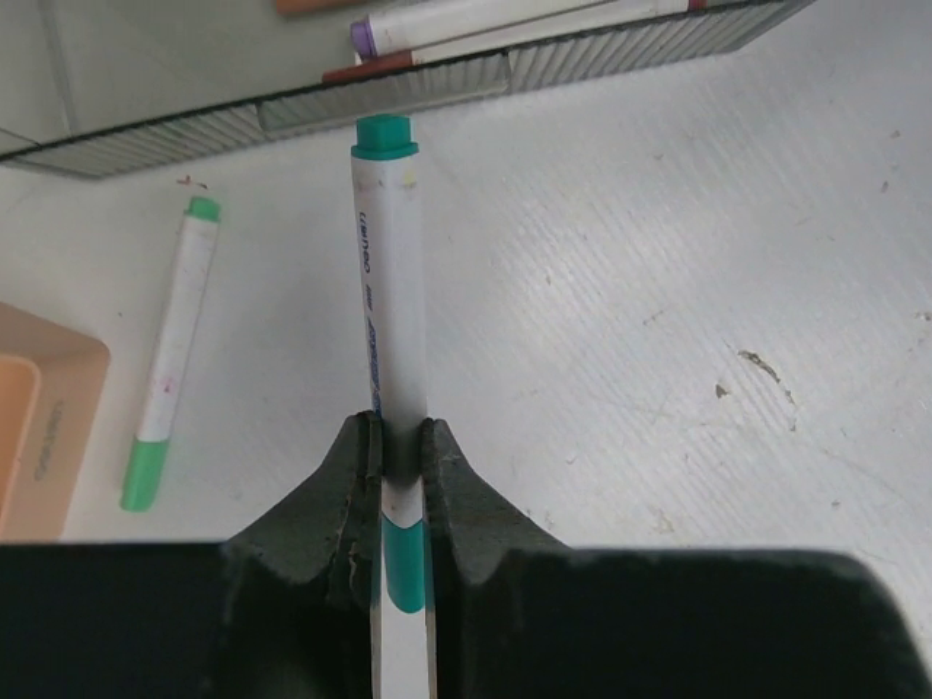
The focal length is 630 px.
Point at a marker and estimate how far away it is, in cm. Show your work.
Position in the image: (201, 222)
Edge pixels: (134, 510), (206, 198)
Size in the image = √((206 - 134)² + (510 - 198)²) = 320 px
Real size ≈ 12.3 cm
Distance from the camera = focal length × real size / size in the image = 630 × 12.3 / 320 = 24.2 cm
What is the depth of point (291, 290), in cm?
23.3
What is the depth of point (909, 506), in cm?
22.6
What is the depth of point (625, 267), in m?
0.222
